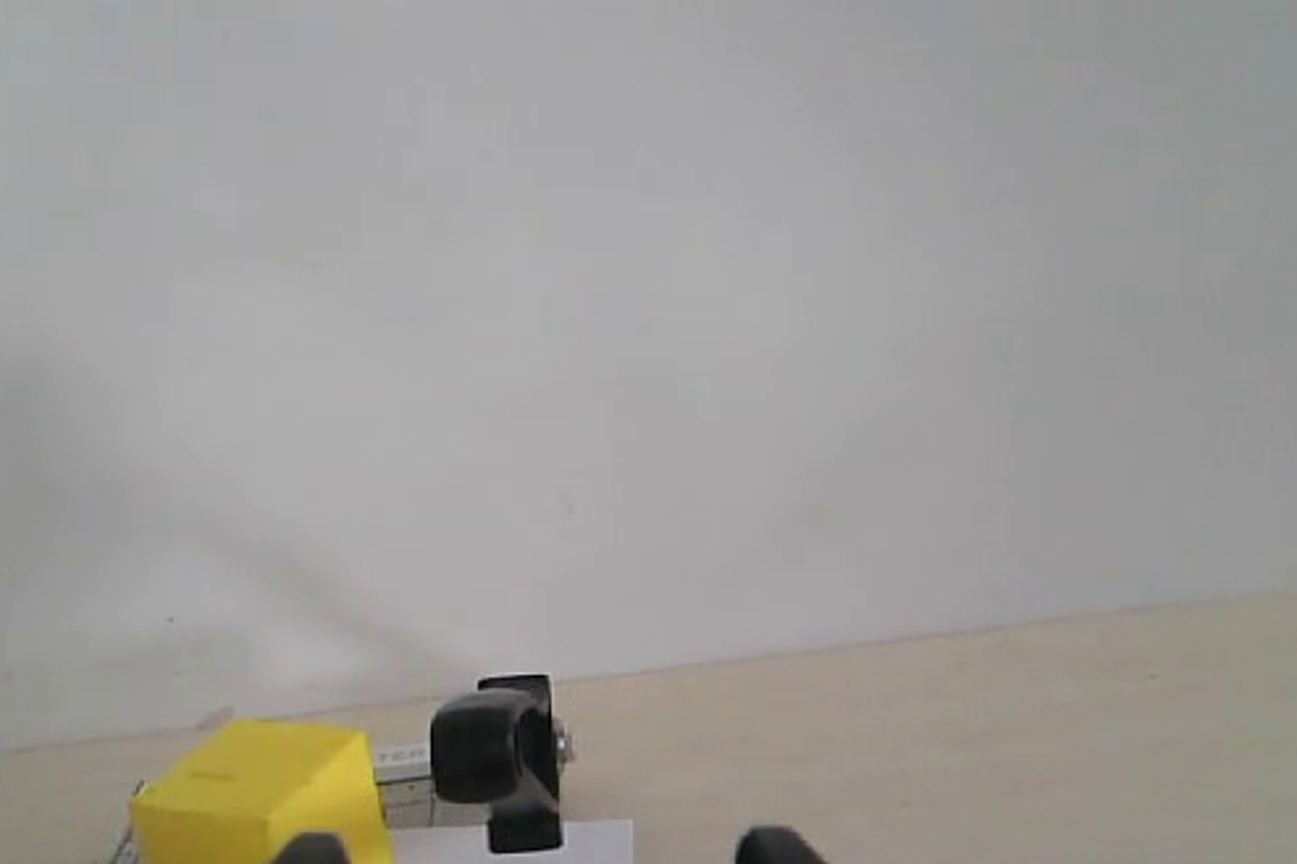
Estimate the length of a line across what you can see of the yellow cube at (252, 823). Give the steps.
True size ≈ 8.4 cm
Opposite edges: (139, 851), (376, 794)
Size in the image = √((376 - 139)² + (851 - 794)²) = 244 px
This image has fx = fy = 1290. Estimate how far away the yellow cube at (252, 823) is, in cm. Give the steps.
Depth = focal length · true size / size in the image = 1290 · 8.4 / 244 = 44.4 cm
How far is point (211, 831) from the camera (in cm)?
43.5
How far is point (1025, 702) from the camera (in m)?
0.630
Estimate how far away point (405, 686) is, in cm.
71.6
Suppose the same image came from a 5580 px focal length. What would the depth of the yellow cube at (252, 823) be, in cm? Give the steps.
Depth = focal length · true size / size in the image = 5580 · 8.4 / 244 = 192.1 cm
